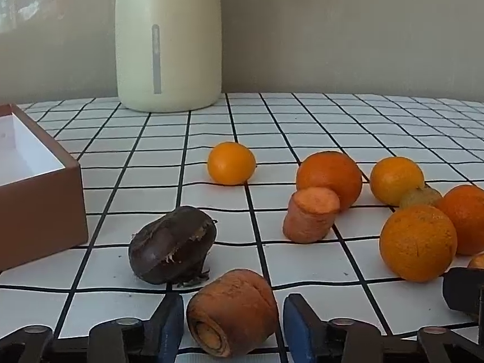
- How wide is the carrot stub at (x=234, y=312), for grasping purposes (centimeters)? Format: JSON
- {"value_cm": 3.3}
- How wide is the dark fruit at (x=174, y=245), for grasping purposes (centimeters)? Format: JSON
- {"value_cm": 3.5}
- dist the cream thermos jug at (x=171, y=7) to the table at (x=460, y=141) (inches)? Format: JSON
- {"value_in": 13.8}
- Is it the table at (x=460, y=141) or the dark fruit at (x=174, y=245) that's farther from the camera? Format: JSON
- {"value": "table"}
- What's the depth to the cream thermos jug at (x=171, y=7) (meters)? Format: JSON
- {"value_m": 0.429}
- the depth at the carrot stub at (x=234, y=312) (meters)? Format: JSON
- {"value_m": 0.143}
